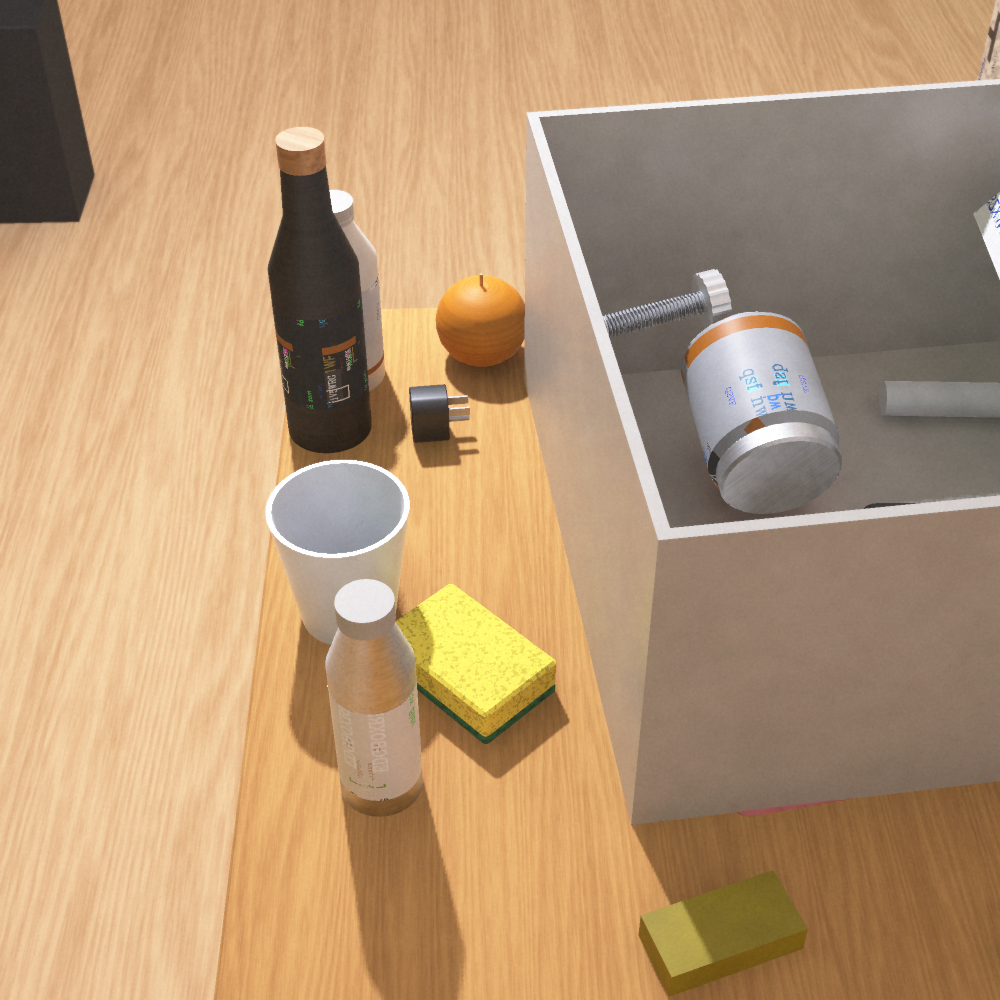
the bottle located at (317, 305) further from lens than the point at (385, 278)
Answer yes or no.
Answer: no
the cup located at (337, 525) further from lens than the point at (450, 261)
Answer yes or no.
Answer: no
The point at (853, 382) and the point at (585, 524): which is further from the camera?
Answer: the point at (853, 382)
The point at (686, 417) is less than 210 cm from camera, true? Answer yes or no.
Answer: yes
How far is the block located at (721, 932) away from the bottle located at (317, 305)?
Answer: 46.7 cm
Camera distance of the block located at (721, 932)?
Answer: 75.4 cm
From this vantage point, how far off is the charger located at (434, 412)?
Answer: 103.9 cm
Report the point-to-point distance between the cup located at (337, 525) and the charger located at (434, 412).
Answer: 14.0 cm
